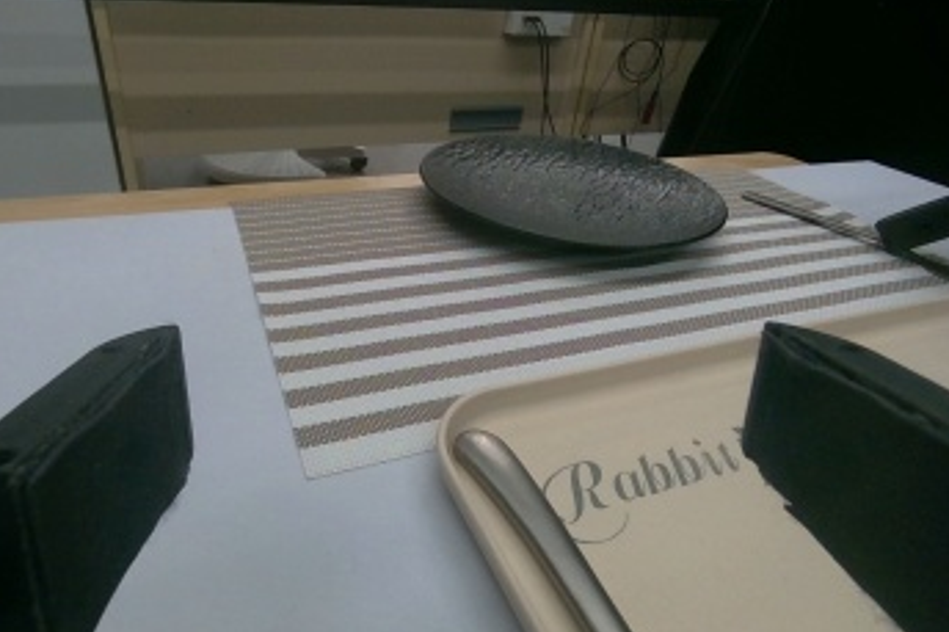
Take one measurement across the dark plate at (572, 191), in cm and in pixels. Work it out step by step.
Actual span: about 20.0 cm
Edges: (424, 161), (724, 221)
Apparent span = sqrt((724 - 424)^2 + (221 - 161)^2) = 306 px
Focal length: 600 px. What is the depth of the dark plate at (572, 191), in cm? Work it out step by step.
Distance from the camera = focal length * actual span / apparent span = 600 * 20.0 / 306 = 39.2 cm
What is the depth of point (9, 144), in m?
1.184
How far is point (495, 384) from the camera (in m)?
0.236
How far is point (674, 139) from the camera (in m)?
1.462
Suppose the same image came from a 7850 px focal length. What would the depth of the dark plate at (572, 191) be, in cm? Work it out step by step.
Distance from the camera = focal length * actual span / apparent span = 7850 * 20.0 / 306 = 513.1 cm
